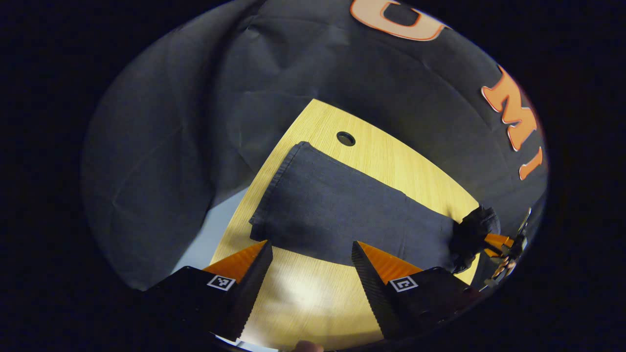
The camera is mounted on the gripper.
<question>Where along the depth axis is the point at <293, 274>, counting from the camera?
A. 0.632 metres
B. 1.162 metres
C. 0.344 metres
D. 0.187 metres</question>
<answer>D. 0.187 metres</answer>
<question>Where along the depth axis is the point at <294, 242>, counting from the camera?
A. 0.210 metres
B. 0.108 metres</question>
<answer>A. 0.210 metres</answer>
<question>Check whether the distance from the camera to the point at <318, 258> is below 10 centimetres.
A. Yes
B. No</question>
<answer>B. No</answer>
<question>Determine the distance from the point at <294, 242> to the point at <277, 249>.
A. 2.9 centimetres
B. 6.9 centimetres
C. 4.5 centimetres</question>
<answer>A. 2.9 centimetres</answer>
